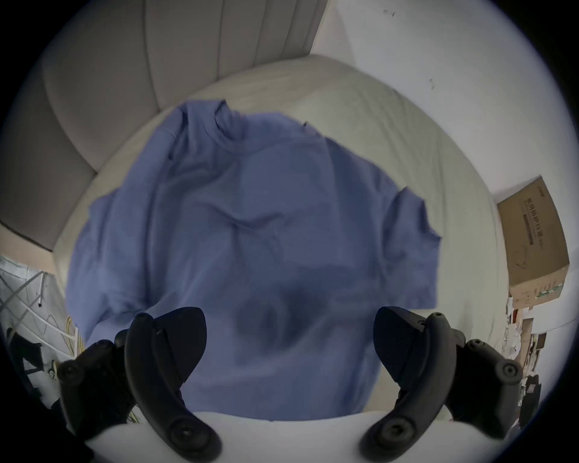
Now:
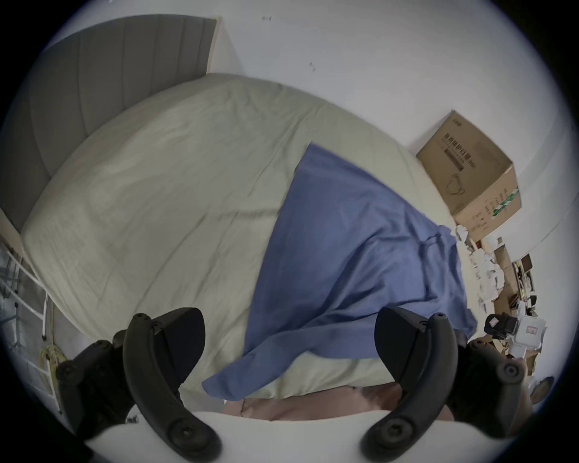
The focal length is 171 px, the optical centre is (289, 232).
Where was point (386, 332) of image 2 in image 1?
on the gripper
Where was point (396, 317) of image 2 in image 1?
on the gripper
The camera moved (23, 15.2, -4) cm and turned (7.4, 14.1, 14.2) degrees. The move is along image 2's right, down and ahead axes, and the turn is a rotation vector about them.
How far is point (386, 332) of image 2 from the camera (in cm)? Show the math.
In image 1: it moves with the camera, so can't triangulate
Depth by eye ≈ 7.0 cm
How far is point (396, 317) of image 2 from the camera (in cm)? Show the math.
In image 1: it moves with the camera, so can't triangulate
Depth by eye ≈ 6.8 cm
